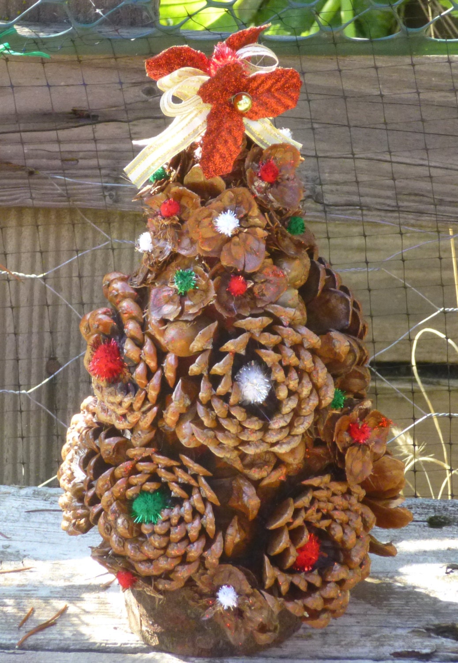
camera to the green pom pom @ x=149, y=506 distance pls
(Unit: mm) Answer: 433 mm.
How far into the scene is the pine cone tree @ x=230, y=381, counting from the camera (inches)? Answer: 16.4 in.
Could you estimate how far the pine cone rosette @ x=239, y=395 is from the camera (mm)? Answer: 418 mm.
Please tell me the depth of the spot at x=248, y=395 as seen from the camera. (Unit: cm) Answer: 42.0 cm.
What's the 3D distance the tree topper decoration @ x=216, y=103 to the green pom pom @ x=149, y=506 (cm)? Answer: 17.2 cm.
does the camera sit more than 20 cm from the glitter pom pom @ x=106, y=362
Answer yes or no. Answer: Yes.
